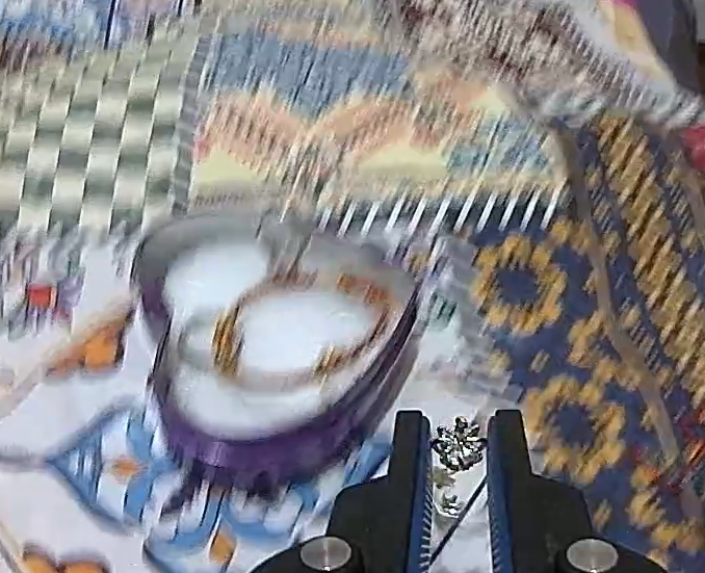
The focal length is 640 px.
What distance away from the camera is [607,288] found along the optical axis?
27.1 centimetres

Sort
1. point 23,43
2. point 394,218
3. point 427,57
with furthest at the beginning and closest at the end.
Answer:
1. point 23,43
2. point 427,57
3. point 394,218

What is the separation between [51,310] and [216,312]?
7.2 cm

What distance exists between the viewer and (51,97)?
29.0cm

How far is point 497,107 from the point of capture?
32.5cm

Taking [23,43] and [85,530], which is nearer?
[85,530]

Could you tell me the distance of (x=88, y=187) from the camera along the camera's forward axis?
0.894 ft

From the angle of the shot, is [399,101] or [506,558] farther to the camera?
[399,101]

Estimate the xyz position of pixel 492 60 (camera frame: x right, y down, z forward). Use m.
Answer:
(0.125, -0.210, 0.556)

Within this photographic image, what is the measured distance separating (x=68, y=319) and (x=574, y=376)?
0.648ft

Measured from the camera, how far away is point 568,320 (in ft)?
0.861

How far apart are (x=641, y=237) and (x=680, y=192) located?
0.137 ft

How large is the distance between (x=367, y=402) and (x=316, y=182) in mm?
108

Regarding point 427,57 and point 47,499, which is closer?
point 47,499

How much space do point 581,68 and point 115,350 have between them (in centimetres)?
51.7

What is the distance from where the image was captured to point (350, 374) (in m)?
0.193

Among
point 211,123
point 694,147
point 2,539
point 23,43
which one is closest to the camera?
point 2,539

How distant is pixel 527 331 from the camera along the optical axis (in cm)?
25.7

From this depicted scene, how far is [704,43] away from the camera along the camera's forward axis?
5.514 feet

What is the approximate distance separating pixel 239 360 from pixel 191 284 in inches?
1.55

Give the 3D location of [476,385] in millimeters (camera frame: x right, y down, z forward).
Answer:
(46, 37, 233)

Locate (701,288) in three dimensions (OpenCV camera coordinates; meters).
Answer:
(0.164, 0.002, 0.271)

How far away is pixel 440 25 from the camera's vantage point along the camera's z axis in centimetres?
57.8
